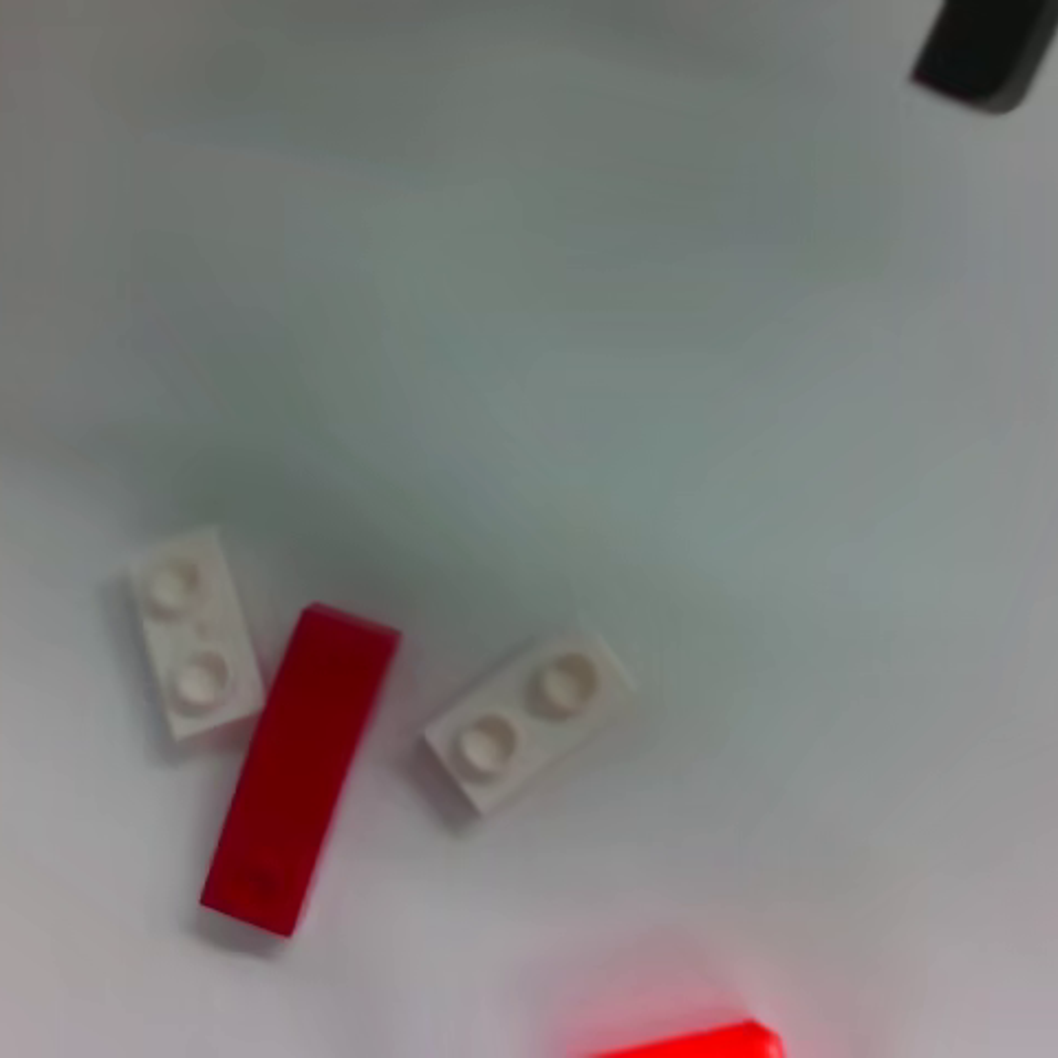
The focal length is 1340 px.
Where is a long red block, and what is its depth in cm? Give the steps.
Location: (298, 770)
Opposite edges: (241, 924), (352, 615)
Size in pixels = √((352 - 241)² + (924 - 615)²) = 328 px
True size ≈ 4.9 cm
Depth = focal length × true size / size in pixels = 1340 × 4.9 / 328 = 20.0 cm
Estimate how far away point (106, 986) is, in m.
0.208
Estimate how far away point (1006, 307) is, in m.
0.226
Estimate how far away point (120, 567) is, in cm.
22.3
